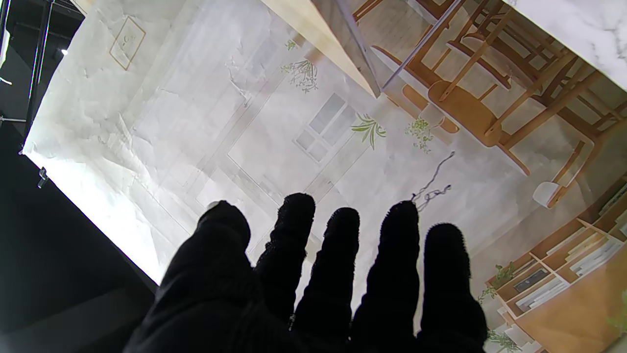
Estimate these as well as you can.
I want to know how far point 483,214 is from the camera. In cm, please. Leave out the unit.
57.3
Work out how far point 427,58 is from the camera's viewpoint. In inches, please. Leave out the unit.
22.3
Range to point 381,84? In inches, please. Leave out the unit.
23.4
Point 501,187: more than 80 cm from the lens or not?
No
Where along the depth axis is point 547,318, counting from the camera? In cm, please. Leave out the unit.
57.8
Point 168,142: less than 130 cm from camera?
Yes
